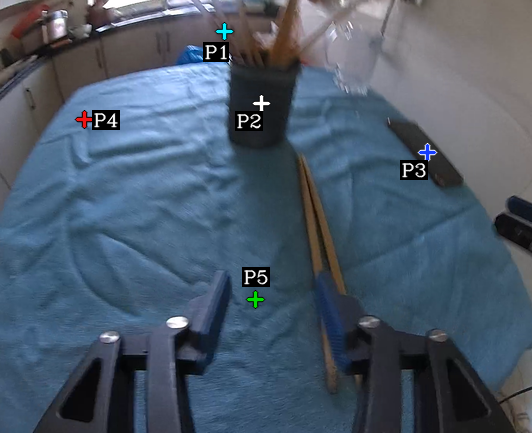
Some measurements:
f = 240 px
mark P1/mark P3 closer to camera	Mark P1.
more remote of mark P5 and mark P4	Mark P4.
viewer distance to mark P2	22.2 cm.
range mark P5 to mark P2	18.2 cm.
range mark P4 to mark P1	28.1 cm.
